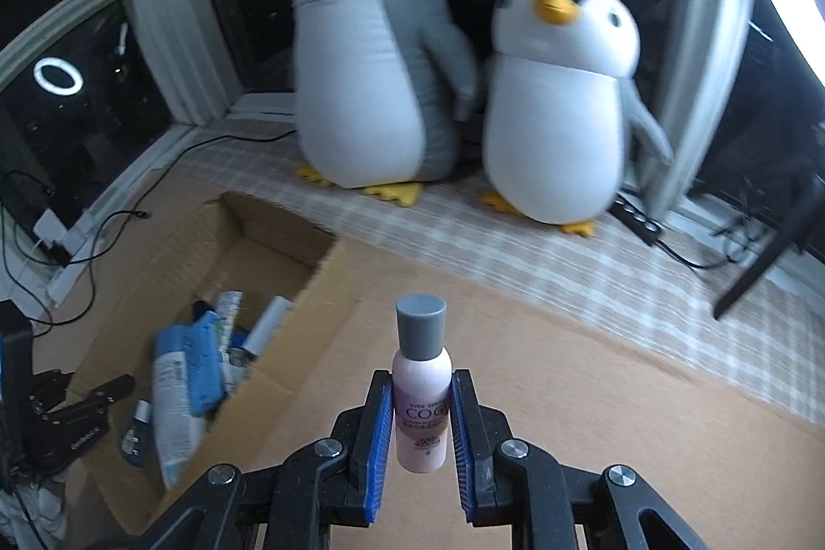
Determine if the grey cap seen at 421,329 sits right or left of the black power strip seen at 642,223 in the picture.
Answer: left
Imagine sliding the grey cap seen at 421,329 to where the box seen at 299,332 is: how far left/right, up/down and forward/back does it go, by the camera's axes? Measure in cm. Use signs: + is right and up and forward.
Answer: (-7.7, -1.6, +11.4)
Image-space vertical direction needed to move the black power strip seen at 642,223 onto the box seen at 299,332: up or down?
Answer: down
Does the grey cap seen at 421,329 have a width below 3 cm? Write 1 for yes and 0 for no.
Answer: 1
